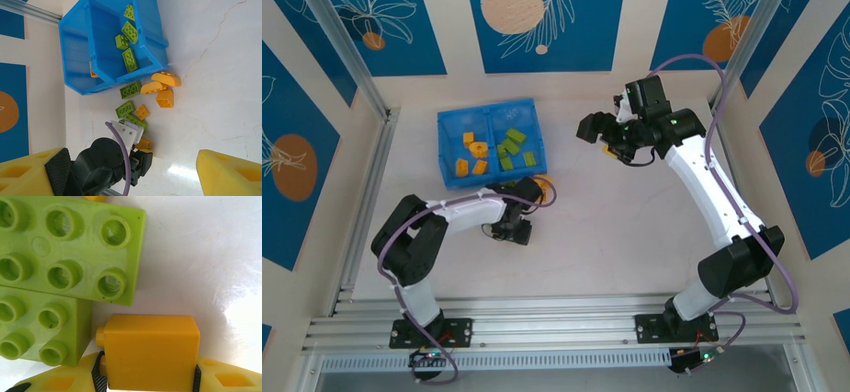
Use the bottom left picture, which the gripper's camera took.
In this image, is the yellow brick at x=151, y=342 narrower than 0.6in? Format: JSON
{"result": false}
Give me the range from the camera to the yellow brick at x=151, y=342. In inches, please. Format: JSON
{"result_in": 3}
